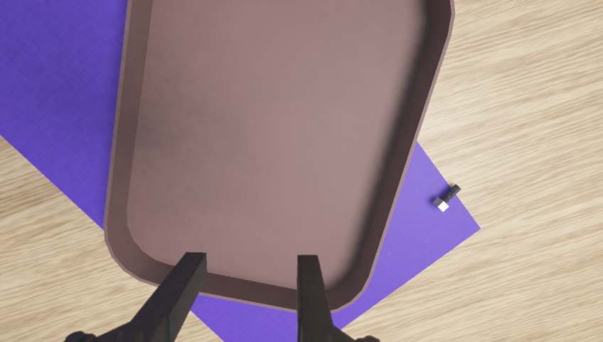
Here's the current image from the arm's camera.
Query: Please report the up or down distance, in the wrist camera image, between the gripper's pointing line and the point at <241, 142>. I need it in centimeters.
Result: up by 4.0
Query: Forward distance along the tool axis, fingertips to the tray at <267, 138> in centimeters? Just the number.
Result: 14.2
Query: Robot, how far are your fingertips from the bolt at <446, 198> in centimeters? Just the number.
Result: 21.5
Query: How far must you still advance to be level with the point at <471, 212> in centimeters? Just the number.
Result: 15.0
